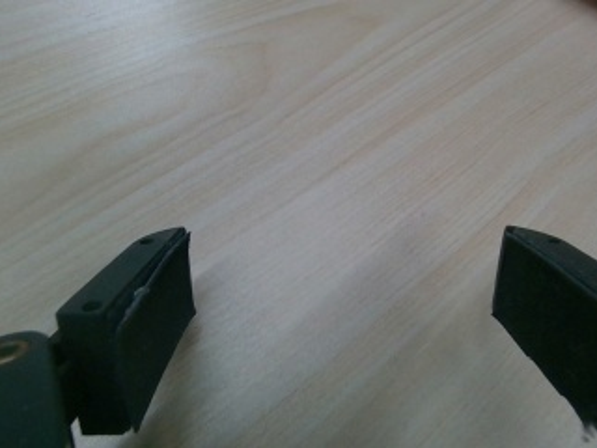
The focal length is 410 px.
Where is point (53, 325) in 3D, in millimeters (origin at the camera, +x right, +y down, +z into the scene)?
(-64, 27, 107)

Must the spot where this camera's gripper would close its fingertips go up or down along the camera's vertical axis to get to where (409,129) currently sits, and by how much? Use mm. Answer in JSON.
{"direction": "up", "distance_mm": 43}

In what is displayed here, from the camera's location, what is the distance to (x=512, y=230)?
0.296 feet

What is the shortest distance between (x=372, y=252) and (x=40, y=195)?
10.2cm

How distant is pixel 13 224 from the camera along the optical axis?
117mm

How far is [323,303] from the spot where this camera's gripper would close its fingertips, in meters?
0.017

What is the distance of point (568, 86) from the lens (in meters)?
0.173

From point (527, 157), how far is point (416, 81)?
0.171 feet

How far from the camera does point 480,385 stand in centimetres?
11.3

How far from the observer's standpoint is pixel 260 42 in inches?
6.40

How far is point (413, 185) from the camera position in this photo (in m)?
0.140

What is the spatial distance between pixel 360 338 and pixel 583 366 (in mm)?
56

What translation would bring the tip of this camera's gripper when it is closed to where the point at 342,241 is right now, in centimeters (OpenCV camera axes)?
(0.3, -0.2, 1.5)

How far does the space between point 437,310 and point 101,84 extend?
136 mm

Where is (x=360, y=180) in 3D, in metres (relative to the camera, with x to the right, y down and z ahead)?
(0.022, -0.015, 0.139)

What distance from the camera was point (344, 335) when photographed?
0.115 m

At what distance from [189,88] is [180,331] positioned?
0.293ft

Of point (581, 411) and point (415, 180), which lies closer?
point (581, 411)

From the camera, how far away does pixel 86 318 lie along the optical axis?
0.062m

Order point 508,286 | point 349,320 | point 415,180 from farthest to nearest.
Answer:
1. point 415,180
2. point 349,320
3. point 508,286

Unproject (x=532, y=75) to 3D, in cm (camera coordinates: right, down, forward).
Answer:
(10.2, -6.5, 17.4)

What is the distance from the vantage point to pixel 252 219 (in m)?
0.127

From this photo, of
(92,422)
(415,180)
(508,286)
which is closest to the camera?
(92,422)

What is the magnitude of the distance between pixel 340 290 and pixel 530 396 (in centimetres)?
6.1

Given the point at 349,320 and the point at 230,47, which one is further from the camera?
the point at 230,47

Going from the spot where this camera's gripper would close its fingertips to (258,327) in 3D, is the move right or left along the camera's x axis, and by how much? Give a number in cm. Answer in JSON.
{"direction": "left", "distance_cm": 2.2}

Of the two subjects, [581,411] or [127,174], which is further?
[127,174]
